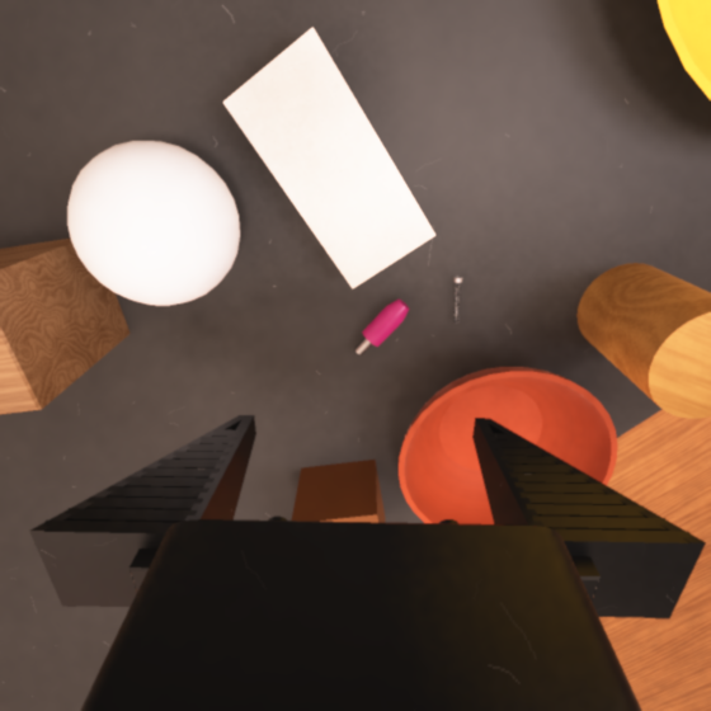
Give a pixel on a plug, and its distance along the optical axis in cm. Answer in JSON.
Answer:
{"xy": [382, 325], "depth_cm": 24.1}

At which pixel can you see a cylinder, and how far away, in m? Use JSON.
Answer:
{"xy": [653, 334], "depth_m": 0.187}

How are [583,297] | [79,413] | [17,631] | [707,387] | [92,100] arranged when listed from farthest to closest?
[17,631], [79,413], [583,297], [92,100], [707,387]

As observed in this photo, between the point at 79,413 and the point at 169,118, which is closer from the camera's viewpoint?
the point at 169,118

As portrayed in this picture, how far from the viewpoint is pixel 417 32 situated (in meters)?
0.197

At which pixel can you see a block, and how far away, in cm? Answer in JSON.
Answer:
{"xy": [329, 160], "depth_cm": 19.7}

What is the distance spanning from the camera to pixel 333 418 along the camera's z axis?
0.916ft

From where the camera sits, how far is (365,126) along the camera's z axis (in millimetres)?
191

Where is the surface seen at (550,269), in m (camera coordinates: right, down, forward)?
(0.099, -0.044, 0.239)

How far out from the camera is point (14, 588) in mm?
347

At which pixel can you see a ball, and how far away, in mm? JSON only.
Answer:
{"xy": [154, 222], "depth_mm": 169}

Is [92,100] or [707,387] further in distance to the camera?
[92,100]

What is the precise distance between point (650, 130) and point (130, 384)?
295 millimetres

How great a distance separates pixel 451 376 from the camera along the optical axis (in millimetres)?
266

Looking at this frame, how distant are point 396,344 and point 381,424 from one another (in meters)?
0.053

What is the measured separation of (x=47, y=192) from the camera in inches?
8.92

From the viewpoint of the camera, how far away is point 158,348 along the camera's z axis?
26.1 cm

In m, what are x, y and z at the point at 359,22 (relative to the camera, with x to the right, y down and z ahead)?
(0.002, -0.139, 0.196)

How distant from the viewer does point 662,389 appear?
189 mm

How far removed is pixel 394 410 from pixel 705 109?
20.5 centimetres

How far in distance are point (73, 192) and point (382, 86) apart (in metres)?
0.134

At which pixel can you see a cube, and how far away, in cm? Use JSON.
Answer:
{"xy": [339, 493], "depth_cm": 26.8}

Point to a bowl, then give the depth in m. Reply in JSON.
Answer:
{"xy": [514, 404], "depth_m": 0.268}
